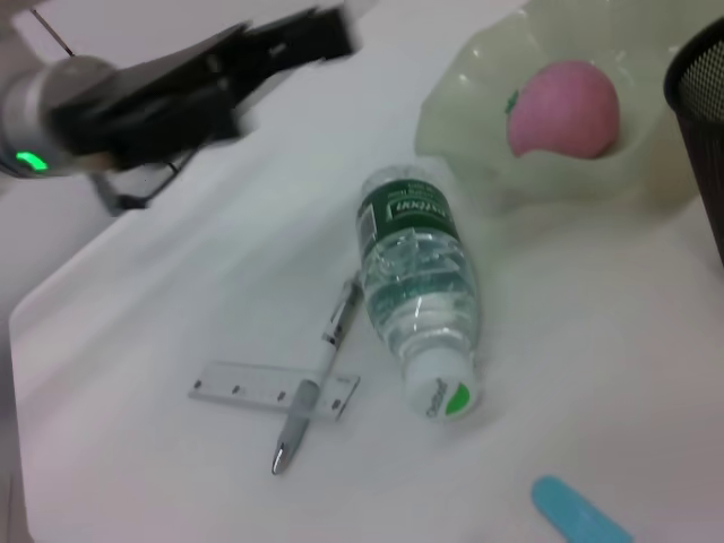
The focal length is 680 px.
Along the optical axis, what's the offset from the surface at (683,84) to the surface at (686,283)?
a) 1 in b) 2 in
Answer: b
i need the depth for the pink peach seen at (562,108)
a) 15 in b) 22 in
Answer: a
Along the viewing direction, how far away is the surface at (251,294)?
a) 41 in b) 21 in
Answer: b
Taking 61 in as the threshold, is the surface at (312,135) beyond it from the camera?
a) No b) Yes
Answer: a
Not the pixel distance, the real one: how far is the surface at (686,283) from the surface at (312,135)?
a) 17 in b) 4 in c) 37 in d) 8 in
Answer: a
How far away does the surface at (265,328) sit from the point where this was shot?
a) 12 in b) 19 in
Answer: b
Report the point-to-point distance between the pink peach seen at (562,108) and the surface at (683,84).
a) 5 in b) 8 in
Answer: a
